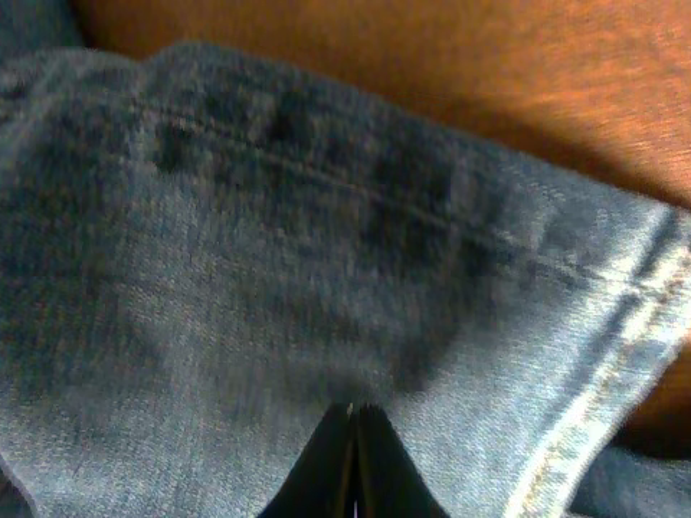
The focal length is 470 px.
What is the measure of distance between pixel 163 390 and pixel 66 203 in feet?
0.15

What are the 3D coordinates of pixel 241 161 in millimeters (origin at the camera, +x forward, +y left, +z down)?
(102, 23, -21)

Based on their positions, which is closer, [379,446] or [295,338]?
[379,446]

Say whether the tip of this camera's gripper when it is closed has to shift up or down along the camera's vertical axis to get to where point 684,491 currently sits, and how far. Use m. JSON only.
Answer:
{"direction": "down", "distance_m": 0.020}

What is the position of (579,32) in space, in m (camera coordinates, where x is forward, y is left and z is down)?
(0.099, -0.050, -0.049)

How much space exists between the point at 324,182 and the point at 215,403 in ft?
0.19

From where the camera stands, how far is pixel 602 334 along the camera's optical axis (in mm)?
104

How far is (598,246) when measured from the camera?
0.10 meters

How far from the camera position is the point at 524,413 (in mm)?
109

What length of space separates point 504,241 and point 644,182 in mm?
33

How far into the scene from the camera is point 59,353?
0.344 feet

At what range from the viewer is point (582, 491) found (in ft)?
0.38

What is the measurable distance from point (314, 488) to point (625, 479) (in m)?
0.09

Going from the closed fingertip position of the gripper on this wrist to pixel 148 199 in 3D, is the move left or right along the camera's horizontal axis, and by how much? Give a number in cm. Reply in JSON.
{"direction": "left", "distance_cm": 4.5}

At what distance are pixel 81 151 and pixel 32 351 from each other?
0.05 metres

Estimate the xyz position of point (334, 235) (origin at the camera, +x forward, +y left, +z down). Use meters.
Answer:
(0.105, 0.002, -0.005)

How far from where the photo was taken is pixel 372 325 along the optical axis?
0.354 ft

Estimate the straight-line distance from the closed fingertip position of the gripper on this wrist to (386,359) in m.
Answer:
0.02

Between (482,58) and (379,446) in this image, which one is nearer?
(379,446)

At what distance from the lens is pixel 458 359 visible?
10.8cm

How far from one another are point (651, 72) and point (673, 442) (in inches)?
3.41

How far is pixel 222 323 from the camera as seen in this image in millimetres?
107

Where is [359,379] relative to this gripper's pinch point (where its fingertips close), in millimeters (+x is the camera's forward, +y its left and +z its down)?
(14, -2, -6)

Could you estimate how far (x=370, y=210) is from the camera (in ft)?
0.34
